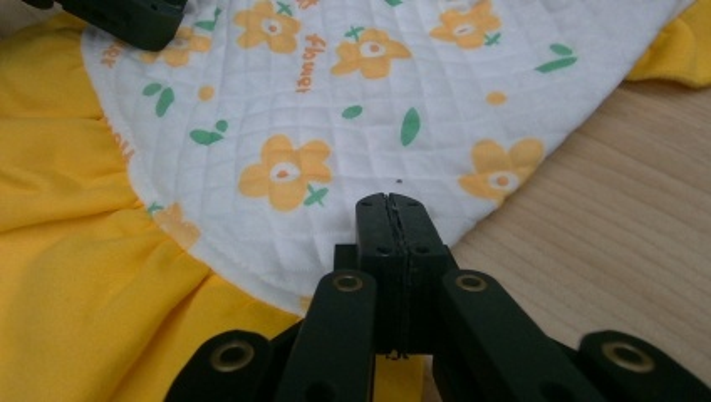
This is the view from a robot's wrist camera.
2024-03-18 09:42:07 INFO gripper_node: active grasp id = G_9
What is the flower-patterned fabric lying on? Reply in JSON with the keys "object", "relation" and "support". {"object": "flower-patterned fabric", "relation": "on", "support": "wood-grain surface"}
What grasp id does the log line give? G_9
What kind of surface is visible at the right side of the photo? It is a light surface with a wood-grain look.
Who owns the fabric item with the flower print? Can't tell from the photo.
Work out how far the white fabric @ (336, 108) is from the camera's viewpoint. In mm, please. No need to be exact. 122mm
